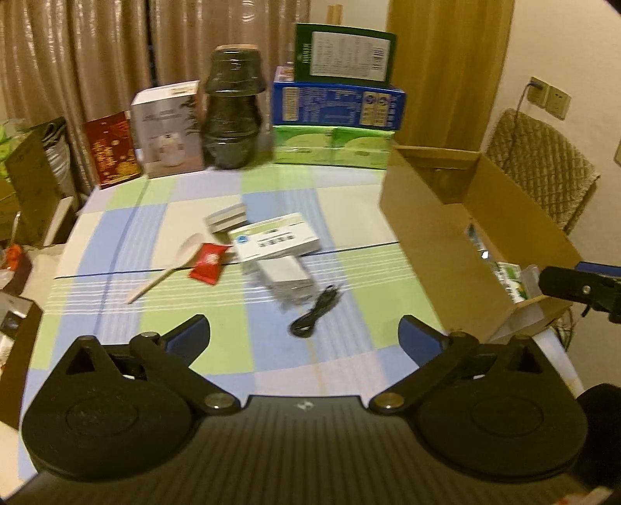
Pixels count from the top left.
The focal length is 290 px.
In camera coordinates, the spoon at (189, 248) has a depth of 410 mm.
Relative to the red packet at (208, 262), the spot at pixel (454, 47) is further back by 254 mm.
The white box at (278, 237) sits 426 mm from the camera.
